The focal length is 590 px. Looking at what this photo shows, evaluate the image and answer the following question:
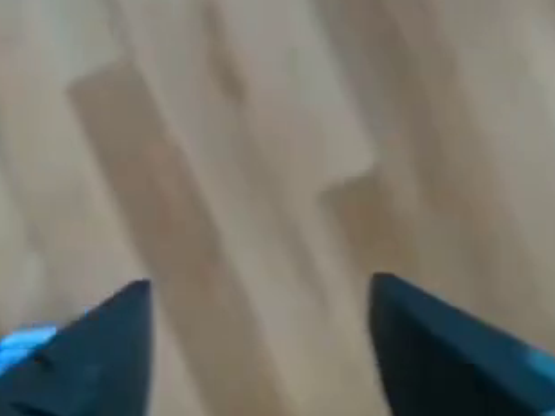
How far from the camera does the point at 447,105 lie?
29.5 centimetres

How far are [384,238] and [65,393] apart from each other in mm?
251

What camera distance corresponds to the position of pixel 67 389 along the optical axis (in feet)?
0.203

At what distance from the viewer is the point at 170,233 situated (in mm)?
300

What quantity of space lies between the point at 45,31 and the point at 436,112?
7.97 inches

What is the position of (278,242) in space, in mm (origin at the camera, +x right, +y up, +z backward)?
(0, -17, -300)

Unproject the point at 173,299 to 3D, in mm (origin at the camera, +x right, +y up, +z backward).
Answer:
(-55, -48, -303)

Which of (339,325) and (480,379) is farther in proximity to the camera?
(339,325)

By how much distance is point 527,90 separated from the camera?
29.4cm

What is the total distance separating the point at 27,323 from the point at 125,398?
0.252 meters

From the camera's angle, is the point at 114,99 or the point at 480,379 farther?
the point at 114,99

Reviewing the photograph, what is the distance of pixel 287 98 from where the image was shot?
0.294m

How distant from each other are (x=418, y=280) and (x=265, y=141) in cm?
10.3

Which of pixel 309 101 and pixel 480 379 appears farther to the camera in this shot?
pixel 309 101

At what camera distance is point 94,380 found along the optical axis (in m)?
0.066

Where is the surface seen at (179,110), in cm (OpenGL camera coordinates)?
(-5.1, 5.0, -29.4)

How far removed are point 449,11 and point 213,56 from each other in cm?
11.6

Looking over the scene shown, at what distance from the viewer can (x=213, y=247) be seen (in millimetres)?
301

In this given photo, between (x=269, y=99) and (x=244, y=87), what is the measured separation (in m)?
0.014

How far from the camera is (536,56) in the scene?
0.961 feet

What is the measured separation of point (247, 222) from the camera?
0.982ft
